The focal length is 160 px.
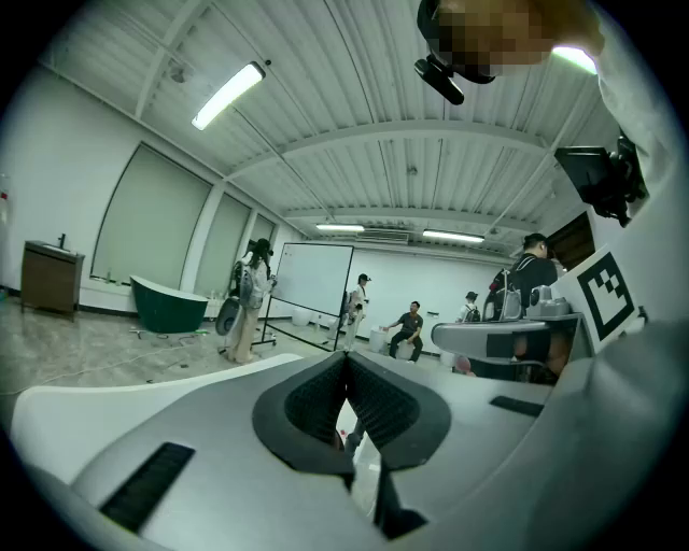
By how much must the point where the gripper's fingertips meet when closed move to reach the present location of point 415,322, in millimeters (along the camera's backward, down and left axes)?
(-3618, 1133, -1706)

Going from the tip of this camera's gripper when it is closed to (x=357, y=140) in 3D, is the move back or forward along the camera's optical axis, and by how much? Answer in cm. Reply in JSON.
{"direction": "forward", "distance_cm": 171.8}

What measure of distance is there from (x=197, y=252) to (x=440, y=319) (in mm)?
6468

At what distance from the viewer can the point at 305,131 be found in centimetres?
187.7

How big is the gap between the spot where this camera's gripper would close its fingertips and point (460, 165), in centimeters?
331.5

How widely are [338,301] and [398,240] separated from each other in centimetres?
290.9

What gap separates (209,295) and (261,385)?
438.0 centimetres

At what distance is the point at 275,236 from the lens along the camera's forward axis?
14.354 ft

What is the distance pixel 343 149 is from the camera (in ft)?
7.25

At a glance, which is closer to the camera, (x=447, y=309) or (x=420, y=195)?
(x=420, y=195)

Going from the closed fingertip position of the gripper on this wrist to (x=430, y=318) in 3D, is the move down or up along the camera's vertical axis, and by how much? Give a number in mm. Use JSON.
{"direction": "down", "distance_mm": 1288}

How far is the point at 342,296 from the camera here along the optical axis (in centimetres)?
285.8

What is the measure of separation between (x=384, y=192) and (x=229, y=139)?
120.86 inches

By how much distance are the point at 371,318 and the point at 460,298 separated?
2828mm

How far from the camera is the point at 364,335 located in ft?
16.48

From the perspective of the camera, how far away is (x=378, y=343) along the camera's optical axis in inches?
169.42

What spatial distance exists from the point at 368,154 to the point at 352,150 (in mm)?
272

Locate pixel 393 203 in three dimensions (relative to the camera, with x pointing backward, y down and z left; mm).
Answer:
(-3518, -1623, -1121)

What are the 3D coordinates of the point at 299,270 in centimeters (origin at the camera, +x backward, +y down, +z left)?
(-312.9, -6.6, 88.4)

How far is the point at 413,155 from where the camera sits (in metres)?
2.16

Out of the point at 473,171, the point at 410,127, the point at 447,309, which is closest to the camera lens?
the point at 410,127

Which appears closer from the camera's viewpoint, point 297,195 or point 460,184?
point 460,184

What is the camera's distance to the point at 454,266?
454.8 centimetres

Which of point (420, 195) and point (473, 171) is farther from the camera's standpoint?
point (420, 195)

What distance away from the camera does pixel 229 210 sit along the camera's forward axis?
3185 mm

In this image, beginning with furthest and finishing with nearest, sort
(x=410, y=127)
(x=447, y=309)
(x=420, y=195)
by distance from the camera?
(x=447, y=309), (x=420, y=195), (x=410, y=127)

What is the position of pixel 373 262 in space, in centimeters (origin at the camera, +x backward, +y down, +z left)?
(-523.7, -39.0, -91.3)
